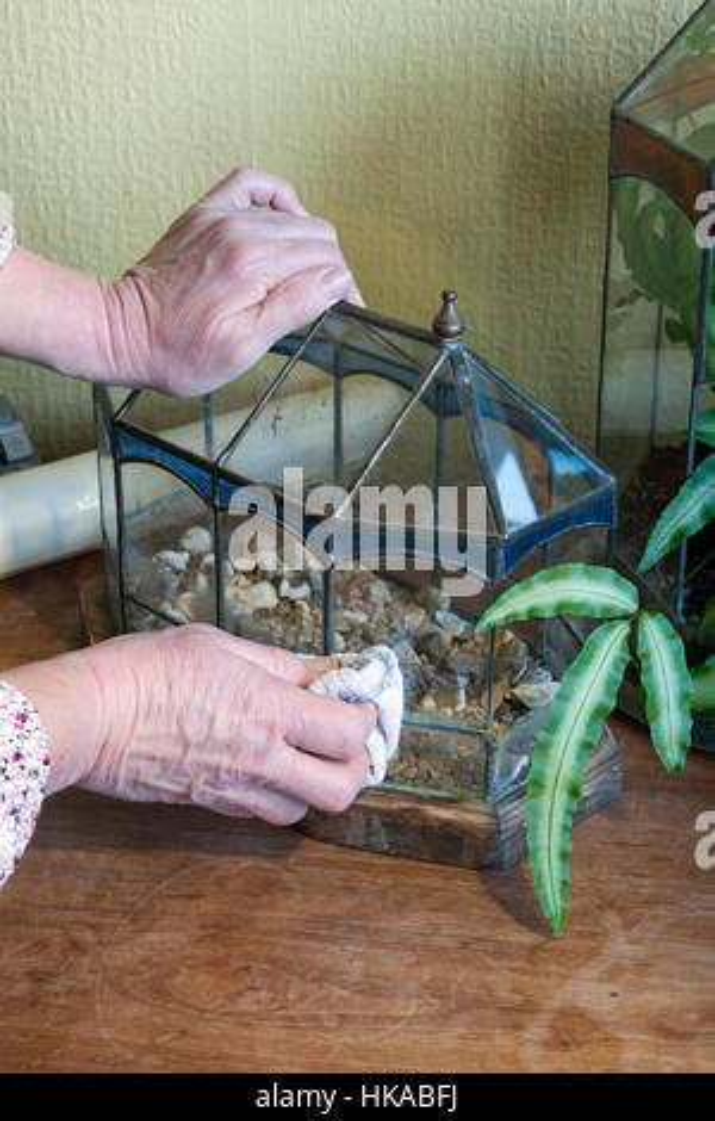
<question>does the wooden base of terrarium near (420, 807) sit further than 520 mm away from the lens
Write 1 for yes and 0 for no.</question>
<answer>1</answer>
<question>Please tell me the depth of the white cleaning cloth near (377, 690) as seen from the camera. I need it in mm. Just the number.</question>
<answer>1017</answer>
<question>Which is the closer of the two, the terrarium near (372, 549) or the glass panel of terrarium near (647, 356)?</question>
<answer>terrarium</answer>
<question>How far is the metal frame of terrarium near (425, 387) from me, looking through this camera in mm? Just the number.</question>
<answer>1044</answer>
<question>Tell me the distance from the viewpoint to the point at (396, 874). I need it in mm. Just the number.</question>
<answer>1055</answer>
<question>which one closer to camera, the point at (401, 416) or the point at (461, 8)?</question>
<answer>point at (401, 416)</answer>
